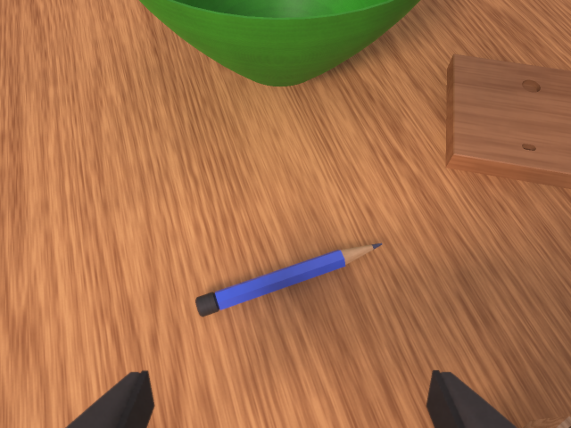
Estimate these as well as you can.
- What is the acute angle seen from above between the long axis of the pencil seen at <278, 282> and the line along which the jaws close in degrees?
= 20
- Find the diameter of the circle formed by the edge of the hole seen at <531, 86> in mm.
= 10
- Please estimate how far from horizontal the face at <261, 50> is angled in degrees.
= 62
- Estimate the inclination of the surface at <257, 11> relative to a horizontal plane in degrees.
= 48
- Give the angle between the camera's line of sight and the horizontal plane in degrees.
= 60
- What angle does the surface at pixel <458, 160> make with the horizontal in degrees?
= 90
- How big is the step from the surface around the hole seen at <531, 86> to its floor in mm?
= 3
